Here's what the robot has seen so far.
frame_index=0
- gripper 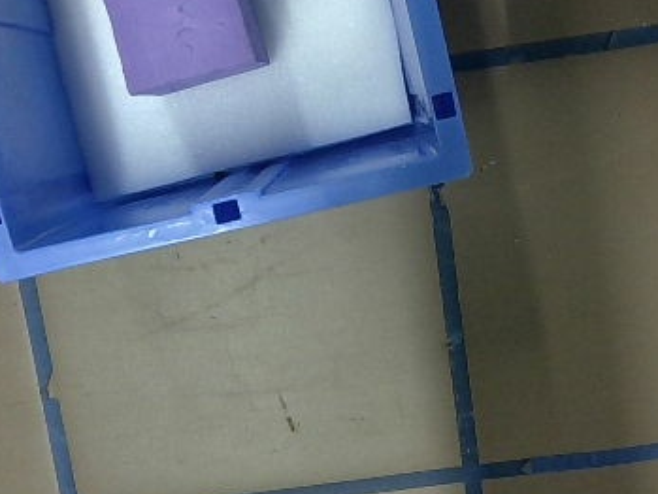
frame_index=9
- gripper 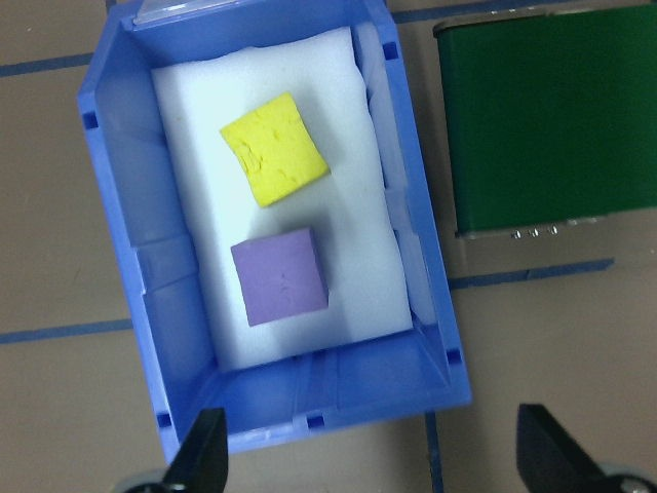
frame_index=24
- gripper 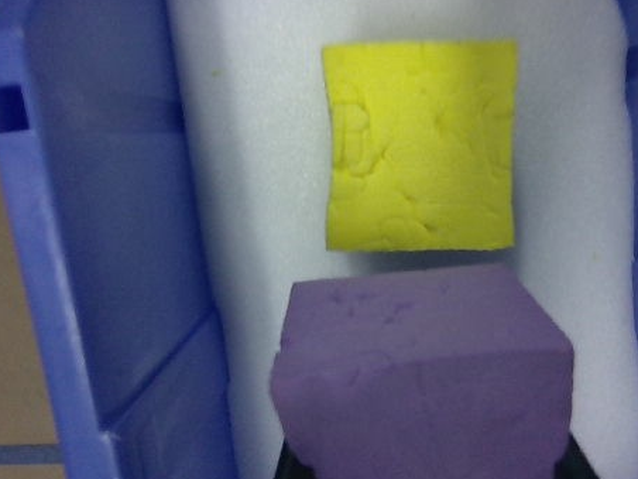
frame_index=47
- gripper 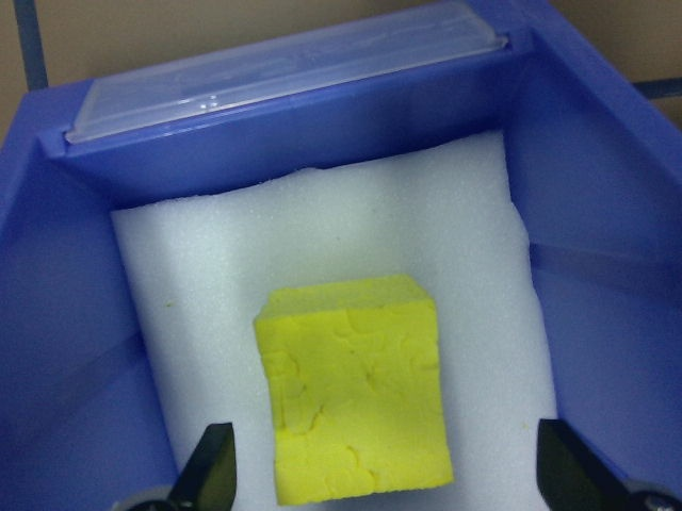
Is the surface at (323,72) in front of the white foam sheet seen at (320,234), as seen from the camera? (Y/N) Y
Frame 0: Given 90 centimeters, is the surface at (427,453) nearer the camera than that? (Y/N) Y
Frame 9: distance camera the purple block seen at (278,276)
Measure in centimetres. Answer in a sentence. Its depth is about 34.0 centimeters.
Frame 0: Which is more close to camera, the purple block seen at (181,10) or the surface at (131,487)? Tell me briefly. Closer: the purple block seen at (181,10)
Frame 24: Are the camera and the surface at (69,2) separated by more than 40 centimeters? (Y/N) N
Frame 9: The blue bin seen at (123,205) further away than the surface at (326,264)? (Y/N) N
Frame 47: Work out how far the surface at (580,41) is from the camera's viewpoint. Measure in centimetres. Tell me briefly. 16.2 centimeters, roughly.
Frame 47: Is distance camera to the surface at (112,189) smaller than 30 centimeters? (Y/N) Y
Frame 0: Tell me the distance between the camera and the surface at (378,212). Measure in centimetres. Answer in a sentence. It's about 48.9 centimeters away.
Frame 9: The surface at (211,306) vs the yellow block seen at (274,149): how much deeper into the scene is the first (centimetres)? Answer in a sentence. The surface at (211,306) is 6.2 centimeters farther back.
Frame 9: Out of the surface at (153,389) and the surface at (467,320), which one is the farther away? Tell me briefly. The surface at (467,320), I'd say.
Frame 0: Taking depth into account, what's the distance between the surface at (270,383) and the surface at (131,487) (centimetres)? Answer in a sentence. My estimate is 10.8 centimeters.
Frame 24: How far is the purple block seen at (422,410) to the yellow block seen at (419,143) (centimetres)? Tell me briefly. ~9.7 centimeters
